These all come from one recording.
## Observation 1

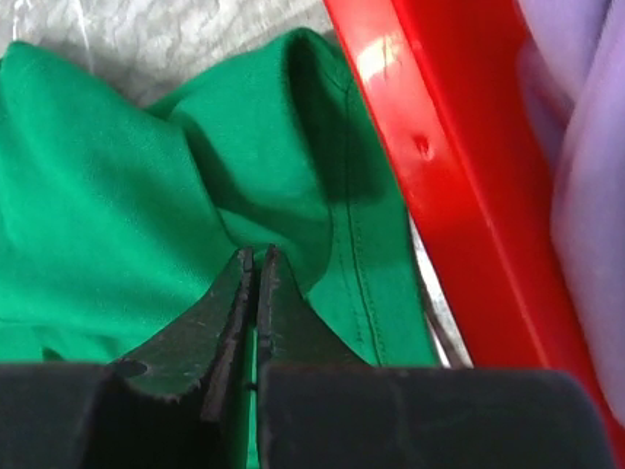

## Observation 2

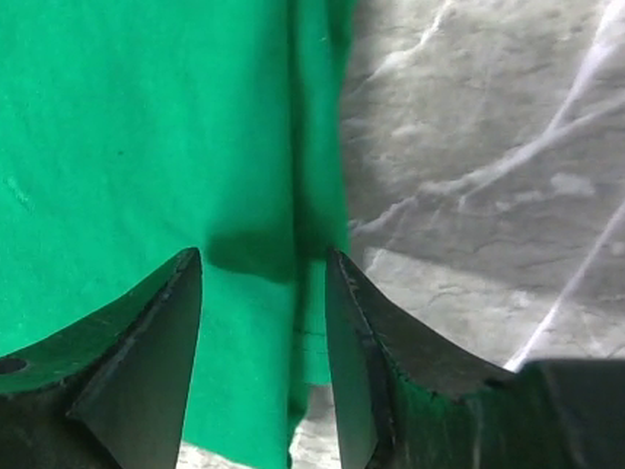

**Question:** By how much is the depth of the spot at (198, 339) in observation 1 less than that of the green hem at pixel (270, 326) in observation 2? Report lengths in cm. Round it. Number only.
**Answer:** 7

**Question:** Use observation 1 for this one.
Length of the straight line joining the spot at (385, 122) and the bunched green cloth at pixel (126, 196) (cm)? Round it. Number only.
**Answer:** 15

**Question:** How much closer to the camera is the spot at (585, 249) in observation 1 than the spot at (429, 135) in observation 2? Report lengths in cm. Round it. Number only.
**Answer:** 4

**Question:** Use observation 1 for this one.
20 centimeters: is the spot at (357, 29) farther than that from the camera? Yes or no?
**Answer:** no

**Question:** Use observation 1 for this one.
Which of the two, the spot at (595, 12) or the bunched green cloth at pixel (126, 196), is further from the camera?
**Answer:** bunched green cloth at pixel (126, 196)

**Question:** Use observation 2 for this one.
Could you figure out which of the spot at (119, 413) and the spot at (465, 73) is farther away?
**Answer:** spot at (465, 73)

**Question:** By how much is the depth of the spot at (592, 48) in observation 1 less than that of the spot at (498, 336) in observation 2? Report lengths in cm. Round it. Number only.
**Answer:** 7

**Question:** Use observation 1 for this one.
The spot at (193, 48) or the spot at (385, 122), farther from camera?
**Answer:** spot at (193, 48)

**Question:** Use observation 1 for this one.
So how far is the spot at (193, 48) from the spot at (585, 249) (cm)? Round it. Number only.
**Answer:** 16

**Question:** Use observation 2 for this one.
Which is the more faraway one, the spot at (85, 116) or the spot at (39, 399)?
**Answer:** spot at (85, 116)

